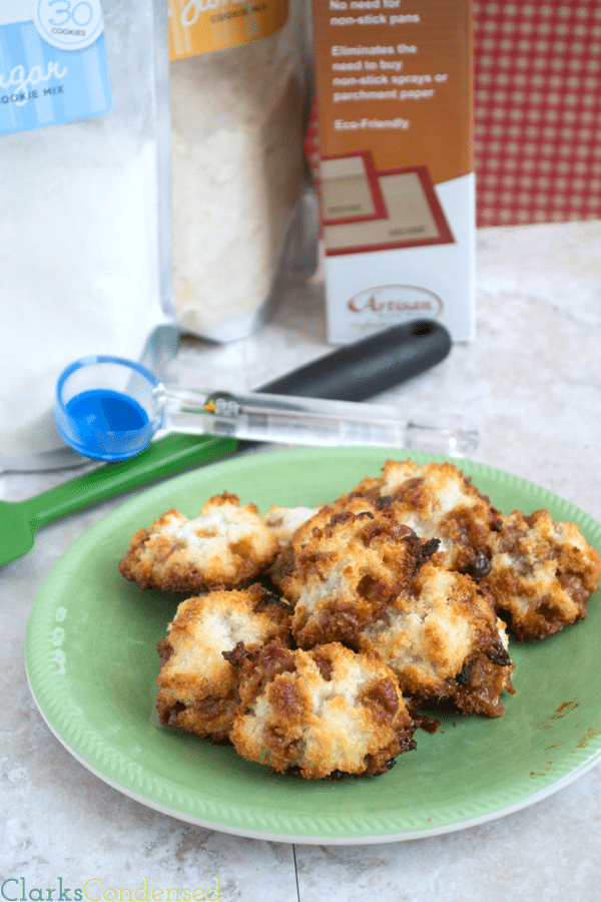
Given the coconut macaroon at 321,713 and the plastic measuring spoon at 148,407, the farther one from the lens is the plastic measuring spoon.
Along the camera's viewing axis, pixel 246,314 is 0.713 metres out.
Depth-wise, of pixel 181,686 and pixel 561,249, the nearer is pixel 181,686.
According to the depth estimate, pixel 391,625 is 0.479 metres from the camera.
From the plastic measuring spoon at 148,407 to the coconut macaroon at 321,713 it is 0.209 metres.
